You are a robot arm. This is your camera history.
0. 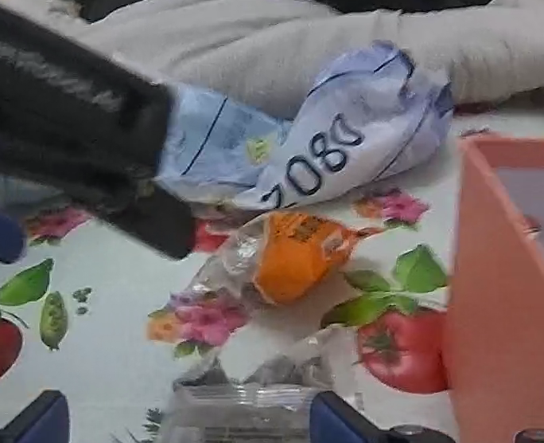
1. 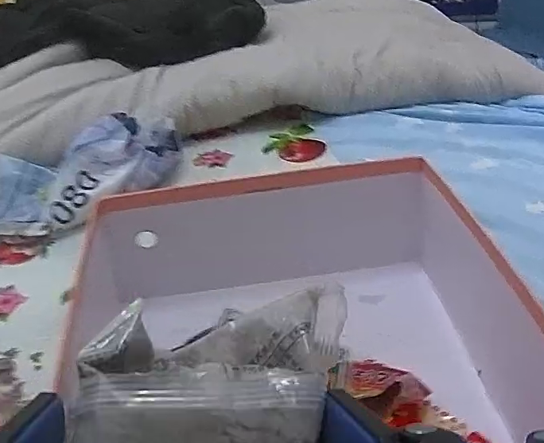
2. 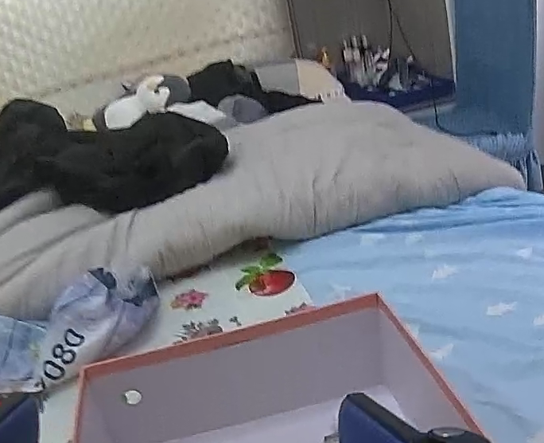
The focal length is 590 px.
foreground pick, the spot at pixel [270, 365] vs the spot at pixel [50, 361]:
The spot at pixel [270, 365].
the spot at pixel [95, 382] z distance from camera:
542 mm.
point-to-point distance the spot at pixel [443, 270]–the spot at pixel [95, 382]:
492 mm.
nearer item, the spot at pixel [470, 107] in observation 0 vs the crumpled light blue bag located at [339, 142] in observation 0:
The crumpled light blue bag located at [339, 142] in observation 0.
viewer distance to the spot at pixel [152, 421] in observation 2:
570 mm.
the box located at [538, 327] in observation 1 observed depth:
341 mm.
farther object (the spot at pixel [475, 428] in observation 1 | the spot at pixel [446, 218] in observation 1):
The spot at pixel [446, 218] in observation 1.
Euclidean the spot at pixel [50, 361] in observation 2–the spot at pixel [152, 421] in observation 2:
182 mm.
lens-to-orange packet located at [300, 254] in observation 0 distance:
306 mm.
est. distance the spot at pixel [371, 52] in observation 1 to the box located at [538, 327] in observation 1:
641 mm.
